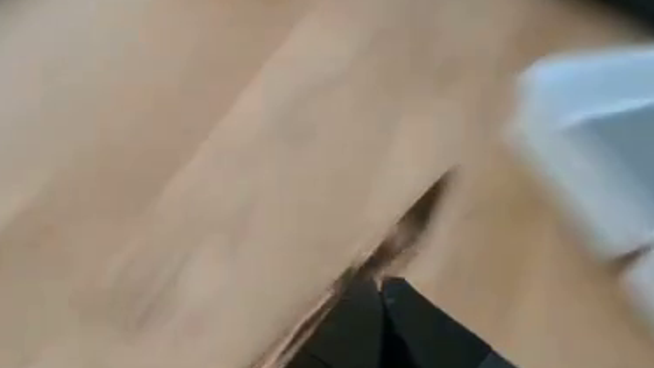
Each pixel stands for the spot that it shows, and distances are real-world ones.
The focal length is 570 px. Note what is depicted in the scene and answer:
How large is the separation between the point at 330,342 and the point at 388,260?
0.220 m

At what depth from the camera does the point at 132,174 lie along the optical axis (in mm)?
284

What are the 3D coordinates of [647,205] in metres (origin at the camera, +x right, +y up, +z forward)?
(0.213, -0.015, 0.375)

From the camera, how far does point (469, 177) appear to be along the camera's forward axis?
1.146ft

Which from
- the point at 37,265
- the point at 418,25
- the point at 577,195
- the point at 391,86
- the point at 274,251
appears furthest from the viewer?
the point at 418,25

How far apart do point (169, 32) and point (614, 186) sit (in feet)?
0.929

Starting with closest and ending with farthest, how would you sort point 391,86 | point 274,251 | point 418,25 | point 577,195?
point 274,251
point 577,195
point 391,86
point 418,25

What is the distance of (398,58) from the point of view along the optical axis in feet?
1.341

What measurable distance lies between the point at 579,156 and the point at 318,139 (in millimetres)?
152

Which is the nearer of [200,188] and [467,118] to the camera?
[200,188]

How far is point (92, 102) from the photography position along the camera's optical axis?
307 millimetres

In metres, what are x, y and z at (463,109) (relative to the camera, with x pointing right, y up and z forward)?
(0.094, 0.051, 0.391)

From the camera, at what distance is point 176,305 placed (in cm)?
24.6

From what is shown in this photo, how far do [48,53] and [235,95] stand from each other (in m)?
0.107

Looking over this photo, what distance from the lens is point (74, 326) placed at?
0.228 meters

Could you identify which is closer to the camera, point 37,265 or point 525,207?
point 37,265

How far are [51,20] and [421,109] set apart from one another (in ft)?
0.769

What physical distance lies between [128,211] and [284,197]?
79 millimetres

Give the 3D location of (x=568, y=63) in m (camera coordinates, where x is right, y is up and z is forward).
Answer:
(0.165, 0.081, 0.389)

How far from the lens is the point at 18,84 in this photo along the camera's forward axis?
11.84 inches

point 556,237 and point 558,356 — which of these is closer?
point 558,356

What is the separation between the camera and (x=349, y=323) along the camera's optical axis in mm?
81

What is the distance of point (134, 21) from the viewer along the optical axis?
0.357 meters
